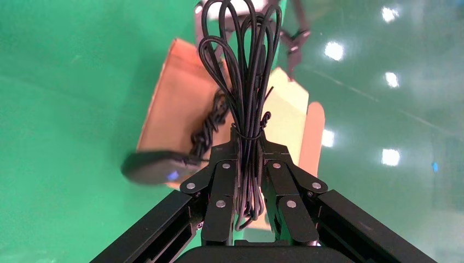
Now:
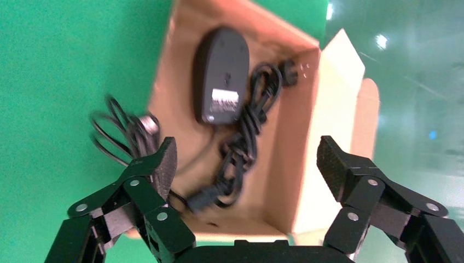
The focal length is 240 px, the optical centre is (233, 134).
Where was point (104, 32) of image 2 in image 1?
[122, 57]
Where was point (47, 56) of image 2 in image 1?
[90, 69]
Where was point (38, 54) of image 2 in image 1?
[85, 67]
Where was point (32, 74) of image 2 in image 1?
[80, 78]
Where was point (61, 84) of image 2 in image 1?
[95, 84]
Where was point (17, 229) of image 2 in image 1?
[62, 160]
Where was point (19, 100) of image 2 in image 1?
[72, 91]
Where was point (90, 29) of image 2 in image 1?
[114, 55]
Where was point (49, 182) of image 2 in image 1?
[82, 137]
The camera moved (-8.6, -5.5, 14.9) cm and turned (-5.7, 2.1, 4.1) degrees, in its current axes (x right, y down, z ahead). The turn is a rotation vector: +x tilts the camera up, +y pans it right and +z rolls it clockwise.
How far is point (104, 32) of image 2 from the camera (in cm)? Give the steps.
Same point in image 1: (122, 57)
Lens distortion: small
Corrected for the turn = (122, 57) rotated by (5.7, -2.1, -4.1) degrees = (100, 37)
Parallax in y = 37 − 32 = 5 px, too small to triangulate
Estimated depth ≈ 23.3 cm
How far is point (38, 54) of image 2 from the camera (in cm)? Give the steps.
Same point in image 1: (85, 67)
Lens distortion: small
Corrected for the turn = (85, 67) rotated by (5.7, -2.1, -4.1) degrees = (62, 50)
Parallax in x = 62 − 38 = 24 px
Pixels from centre = 62 − 233 = -171 px
Depth = (focal length × move right − pixels from centre × move ahead) / parallax = (240 × (-8.6) − (-171) × 14.9) / 24 = (-2064 − (-2547.9)) / 24 = 483.9 / 24 = 20.2 cm
